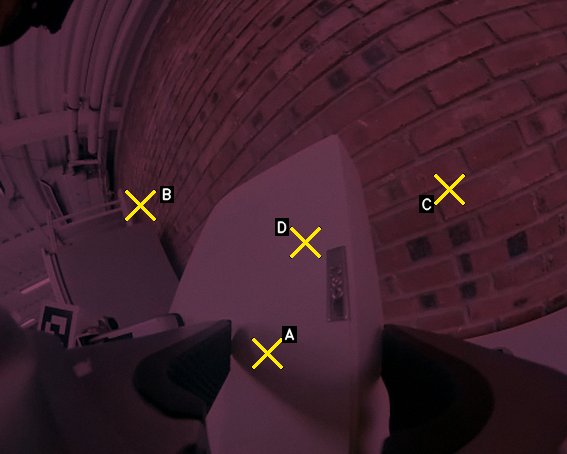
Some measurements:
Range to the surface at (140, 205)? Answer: 120.2 cm
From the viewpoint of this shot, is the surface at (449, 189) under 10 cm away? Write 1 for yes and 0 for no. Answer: 0
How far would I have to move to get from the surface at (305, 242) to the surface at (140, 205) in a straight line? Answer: 156.2 cm
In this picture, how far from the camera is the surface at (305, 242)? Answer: 8.6 cm
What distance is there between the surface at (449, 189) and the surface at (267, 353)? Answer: 34.3 cm
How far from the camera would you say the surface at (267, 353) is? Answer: 6.5 cm
